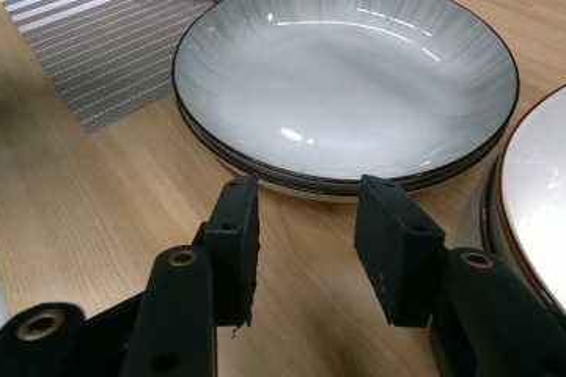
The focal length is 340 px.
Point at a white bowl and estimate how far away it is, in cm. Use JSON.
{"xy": [337, 90], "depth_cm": 20.9}
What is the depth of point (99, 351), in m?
0.06
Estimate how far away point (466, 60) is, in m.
0.20
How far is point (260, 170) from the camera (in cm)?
14.1
